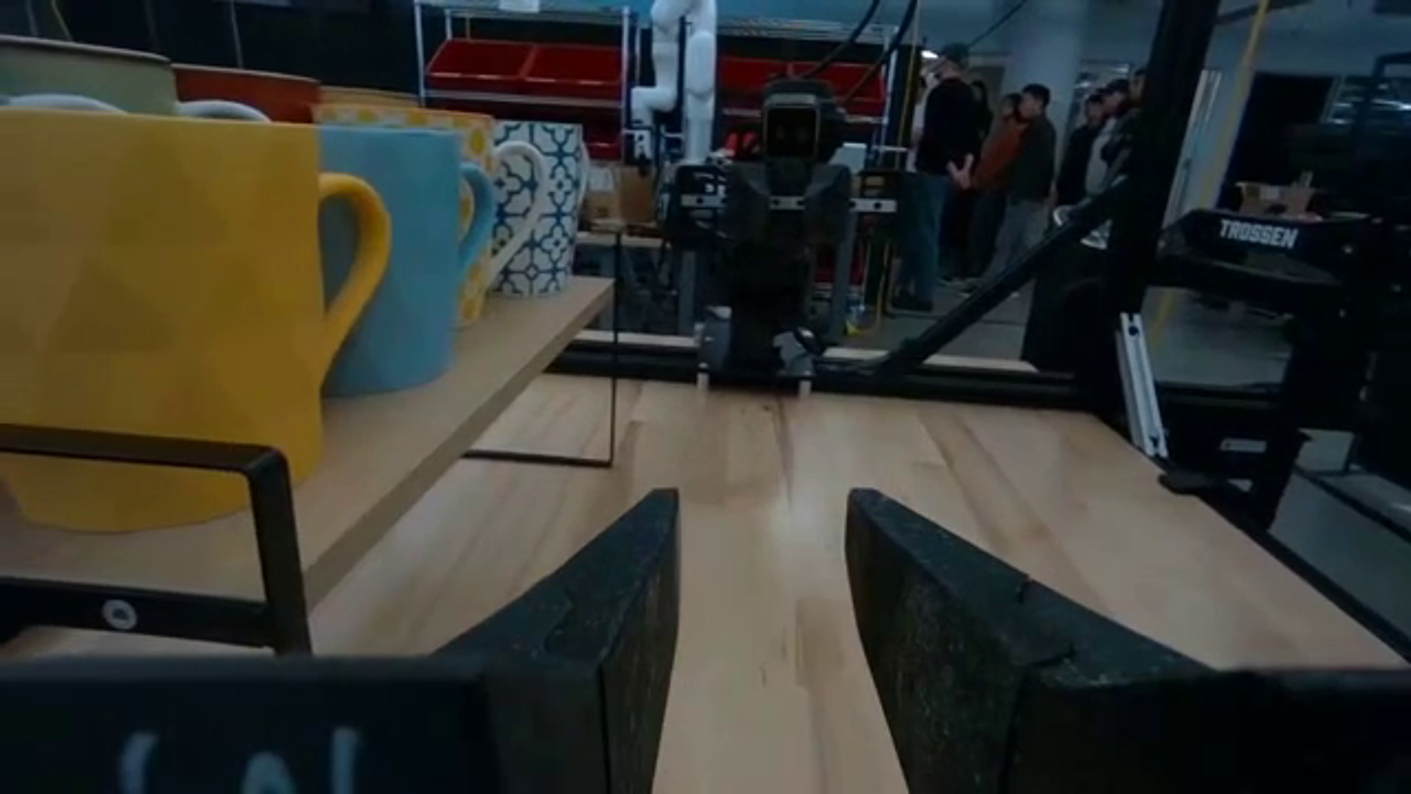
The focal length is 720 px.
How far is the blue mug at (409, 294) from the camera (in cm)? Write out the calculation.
Real size ≈ 9.5 cm
Edge pixels: (407, 131), (411, 385)
Apparent size = √((411 − 407)² + (385 − 131)²) = 254 px
Distance = focal length × real size / apparent size = 720 × 9.5 / 254 = 26.9 cm
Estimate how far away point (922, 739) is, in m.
0.081
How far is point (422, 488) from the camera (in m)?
0.225
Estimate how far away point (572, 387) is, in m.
0.720
